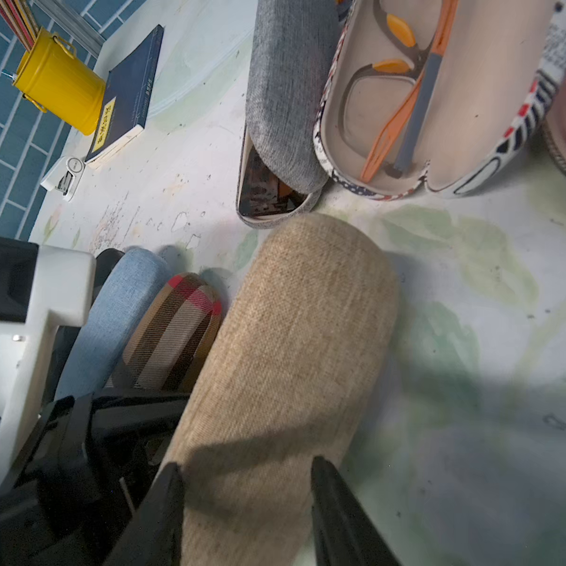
**What left/right and up/down correction puts the lid located at (289, 343) dead ahead of the jaws?**
Right by 1.4 cm / up by 2.4 cm.

